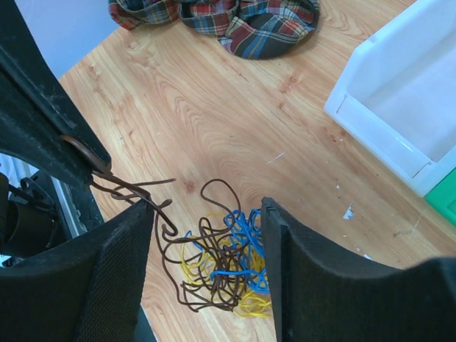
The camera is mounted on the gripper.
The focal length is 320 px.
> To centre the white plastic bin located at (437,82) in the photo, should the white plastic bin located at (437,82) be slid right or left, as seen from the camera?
left
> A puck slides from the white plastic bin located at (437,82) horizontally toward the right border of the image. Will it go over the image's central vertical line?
no
